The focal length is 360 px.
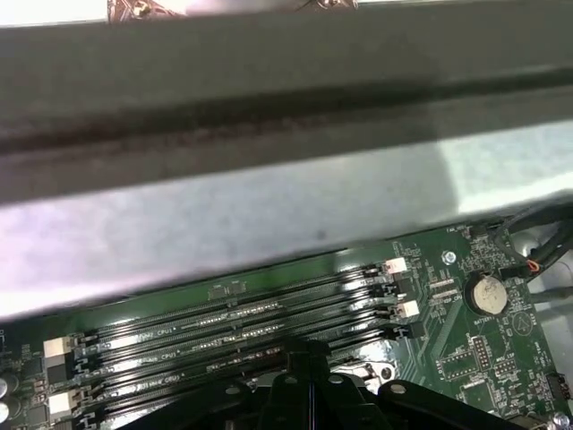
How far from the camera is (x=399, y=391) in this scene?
10.8cm

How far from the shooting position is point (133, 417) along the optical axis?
0.496 feet

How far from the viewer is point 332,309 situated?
6.92 inches

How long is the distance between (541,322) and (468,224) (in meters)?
0.080

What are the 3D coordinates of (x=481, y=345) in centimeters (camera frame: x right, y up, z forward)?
(10.5, -6.7, 18.8)

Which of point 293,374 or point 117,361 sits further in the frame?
point 117,361

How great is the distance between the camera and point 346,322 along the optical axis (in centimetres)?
17.5

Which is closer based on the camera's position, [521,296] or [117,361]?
[117,361]

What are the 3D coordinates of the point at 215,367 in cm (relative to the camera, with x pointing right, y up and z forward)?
(-3.2, -6.7, 16.1)

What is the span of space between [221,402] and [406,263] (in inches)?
4.96

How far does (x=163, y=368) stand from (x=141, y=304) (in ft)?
0.100

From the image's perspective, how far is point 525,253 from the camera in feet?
0.720

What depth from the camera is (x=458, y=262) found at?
0.643 ft

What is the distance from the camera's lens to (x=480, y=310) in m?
0.187

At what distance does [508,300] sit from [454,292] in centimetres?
3.4

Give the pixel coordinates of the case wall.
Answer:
(269, 135)

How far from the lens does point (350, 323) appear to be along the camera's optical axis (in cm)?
17.5
